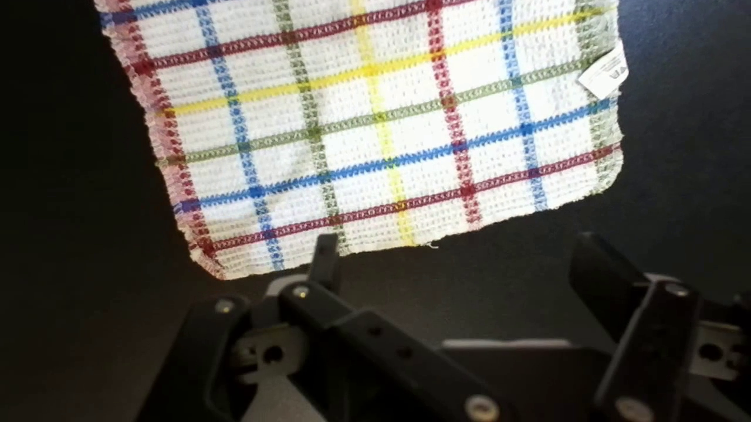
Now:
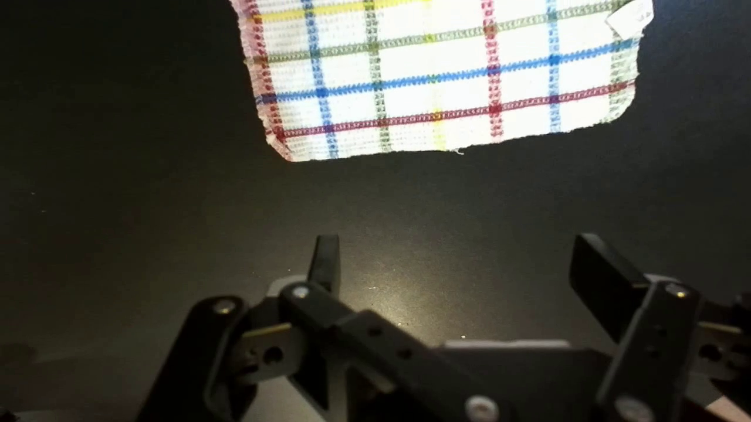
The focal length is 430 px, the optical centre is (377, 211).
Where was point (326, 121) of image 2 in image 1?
[265, 225]
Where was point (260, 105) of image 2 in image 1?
[180, 215]
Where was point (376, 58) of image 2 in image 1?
[320, 146]
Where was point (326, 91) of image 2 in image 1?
[262, 190]
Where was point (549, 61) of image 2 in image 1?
[521, 130]
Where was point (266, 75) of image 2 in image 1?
[185, 177]
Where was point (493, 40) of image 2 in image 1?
[453, 113]
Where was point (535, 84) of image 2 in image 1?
[509, 157]
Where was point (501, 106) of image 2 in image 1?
[474, 187]
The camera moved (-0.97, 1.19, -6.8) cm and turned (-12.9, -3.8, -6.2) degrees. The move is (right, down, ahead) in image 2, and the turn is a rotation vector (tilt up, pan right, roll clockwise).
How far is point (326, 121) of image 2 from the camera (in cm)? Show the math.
Match in image 1: (265, 225)
Lens distortion: small
With the camera's turn undone = (265, 225) rotated by (12.9, 3.8, 6.2) degrees = (297, 117)
Shift in x = 297 - 326 = -29 px
Pixels from centre = 297 - 377 = -80 px
Depth = (focal length * move right - pixels from centre * move ahead) / shift = (430 * (-0.97) - (-80) * (-6.8)) / (-29) = (-417.1 - 544) / (-29) = -961.1 / (-29) = 33.1 cm
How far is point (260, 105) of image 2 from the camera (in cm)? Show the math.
Match in image 1: (180, 215)
Lens distortion: small
With the camera's turn undone = (180, 215) rotated by (12.9, 3.8, 6.2) degrees = (214, 98)
Shift in x = 214 - 260 = -46 px
Pixels from centre = 214 - 377 = -163 px
Depth = (focal length * move right - pixels from centre * move ahead) / shift = (430 * (-0.97) - (-163) * (-6.8)) / (-46) = (-417.1 - 1108.4) / (-46) = -1525.5 / (-46) = 33.2 cm
